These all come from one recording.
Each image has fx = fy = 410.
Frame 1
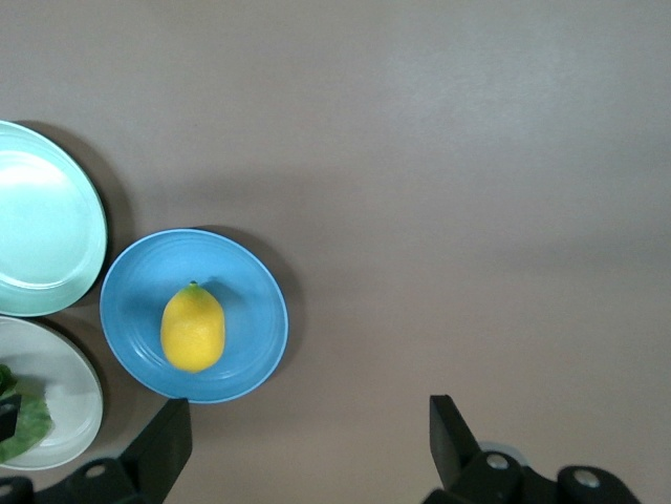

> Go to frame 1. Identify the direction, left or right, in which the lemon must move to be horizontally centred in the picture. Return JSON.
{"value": "right"}
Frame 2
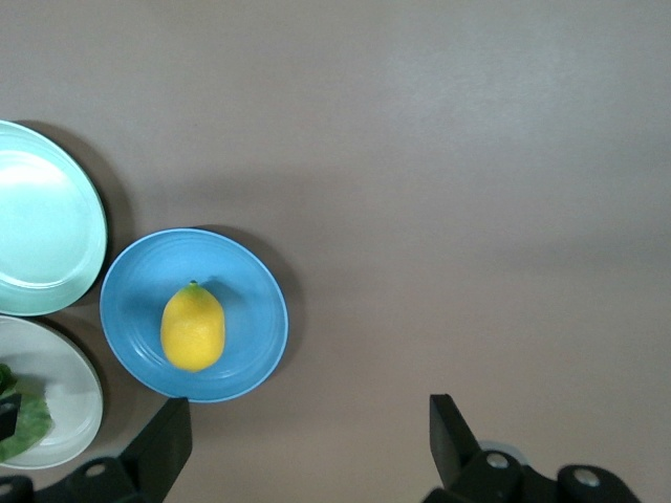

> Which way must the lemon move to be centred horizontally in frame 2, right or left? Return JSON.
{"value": "right"}
